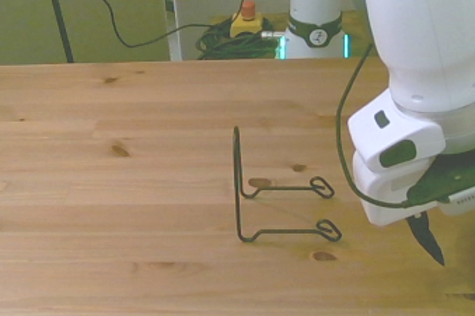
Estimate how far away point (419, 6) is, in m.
0.381
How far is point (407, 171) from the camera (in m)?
0.490
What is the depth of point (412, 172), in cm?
49.1
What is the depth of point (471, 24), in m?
0.389
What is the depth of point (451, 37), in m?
0.390
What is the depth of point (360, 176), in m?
0.488
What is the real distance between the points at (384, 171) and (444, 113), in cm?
7.6
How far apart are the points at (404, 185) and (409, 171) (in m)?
0.015
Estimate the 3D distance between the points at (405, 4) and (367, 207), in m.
0.204
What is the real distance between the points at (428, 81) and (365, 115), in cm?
8.7
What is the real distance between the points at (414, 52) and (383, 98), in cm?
9.8
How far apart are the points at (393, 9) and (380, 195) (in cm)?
18.7
